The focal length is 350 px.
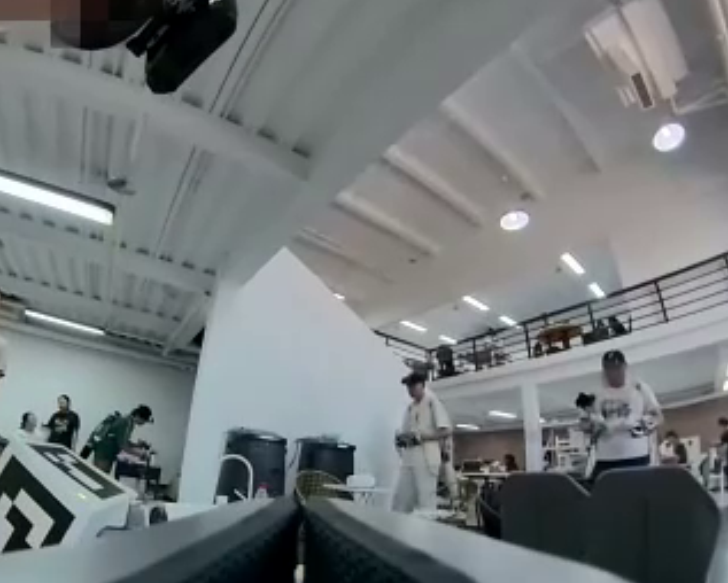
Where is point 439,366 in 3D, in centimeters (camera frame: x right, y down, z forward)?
(182.1, 174.0, 815.3)

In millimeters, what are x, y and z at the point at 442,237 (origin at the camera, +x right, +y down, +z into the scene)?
(1845, -1274, 8267)

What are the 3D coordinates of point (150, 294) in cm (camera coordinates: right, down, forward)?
(-262.9, 0.0, 378.5)

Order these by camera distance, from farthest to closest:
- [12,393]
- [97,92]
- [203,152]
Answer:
[12,393] → [203,152] → [97,92]

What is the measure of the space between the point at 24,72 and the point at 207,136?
45.14 inches

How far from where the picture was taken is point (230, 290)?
10.263 feet

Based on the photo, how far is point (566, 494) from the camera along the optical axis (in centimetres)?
113.5

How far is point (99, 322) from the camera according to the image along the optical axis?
409.2 centimetres

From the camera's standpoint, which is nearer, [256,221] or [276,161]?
[276,161]

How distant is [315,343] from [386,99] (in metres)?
3.27

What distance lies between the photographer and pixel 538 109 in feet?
17.14

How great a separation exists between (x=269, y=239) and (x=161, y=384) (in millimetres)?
3603

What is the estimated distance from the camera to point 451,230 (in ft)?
26.45

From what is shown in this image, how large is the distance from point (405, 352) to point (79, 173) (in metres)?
7.50

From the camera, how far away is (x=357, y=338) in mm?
5074

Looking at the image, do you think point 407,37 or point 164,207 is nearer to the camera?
point 407,37

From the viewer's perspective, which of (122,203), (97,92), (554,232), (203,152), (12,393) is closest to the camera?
(97,92)

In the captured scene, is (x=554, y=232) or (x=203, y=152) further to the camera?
(x=554, y=232)

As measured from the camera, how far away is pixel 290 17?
55.19 inches

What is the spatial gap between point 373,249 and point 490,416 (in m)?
4.88

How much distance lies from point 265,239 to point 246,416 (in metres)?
1.89

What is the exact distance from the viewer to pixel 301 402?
3912mm

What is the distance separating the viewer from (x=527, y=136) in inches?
226.22
